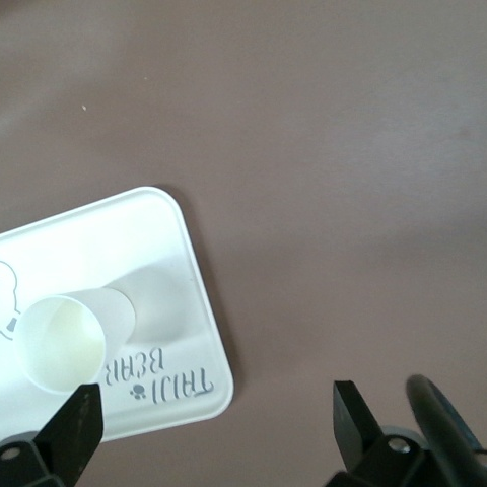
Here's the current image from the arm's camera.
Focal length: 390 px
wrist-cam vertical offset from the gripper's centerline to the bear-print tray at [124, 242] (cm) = up: 3.8
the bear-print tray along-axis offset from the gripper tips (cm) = 20.7
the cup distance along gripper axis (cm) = 18.3
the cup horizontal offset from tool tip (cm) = left: 14.3
